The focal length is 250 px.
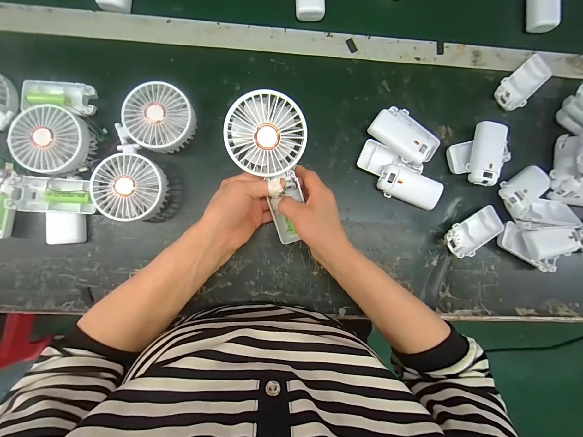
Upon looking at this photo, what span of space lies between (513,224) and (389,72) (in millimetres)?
302

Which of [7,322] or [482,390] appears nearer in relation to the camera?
[482,390]

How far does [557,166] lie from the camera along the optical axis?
0.392 metres

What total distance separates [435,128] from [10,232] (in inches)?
24.96

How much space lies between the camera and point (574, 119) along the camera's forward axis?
1.280 ft

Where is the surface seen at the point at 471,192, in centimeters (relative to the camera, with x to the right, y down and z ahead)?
(27.6, -4.0, 38.5)

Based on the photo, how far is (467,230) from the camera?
1.238 ft

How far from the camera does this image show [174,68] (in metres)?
0.370

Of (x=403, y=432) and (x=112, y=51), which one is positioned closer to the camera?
(x=403, y=432)

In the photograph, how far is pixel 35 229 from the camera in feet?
1.127

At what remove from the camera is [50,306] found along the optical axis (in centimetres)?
34.6

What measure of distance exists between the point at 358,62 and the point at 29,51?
480 millimetres

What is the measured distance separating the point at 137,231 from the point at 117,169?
0.089m

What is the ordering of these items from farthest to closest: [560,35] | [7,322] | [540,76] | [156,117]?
1. [7,322]
2. [560,35]
3. [540,76]
4. [156,117]

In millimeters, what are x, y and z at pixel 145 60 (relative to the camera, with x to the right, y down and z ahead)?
(-214, -232, 368)

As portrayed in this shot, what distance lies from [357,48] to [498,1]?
1.140 feet

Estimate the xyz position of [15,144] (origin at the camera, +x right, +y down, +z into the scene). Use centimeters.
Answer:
(-34.7, -9.3, 31.4)

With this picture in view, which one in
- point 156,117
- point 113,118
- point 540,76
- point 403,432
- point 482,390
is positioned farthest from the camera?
point 540,76

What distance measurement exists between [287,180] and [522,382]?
145.9 cm

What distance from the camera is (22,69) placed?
358 mm

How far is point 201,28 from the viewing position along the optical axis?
37.8cm

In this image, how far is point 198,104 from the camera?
362 millimetres

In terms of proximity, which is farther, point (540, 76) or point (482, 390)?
point (540, 76)
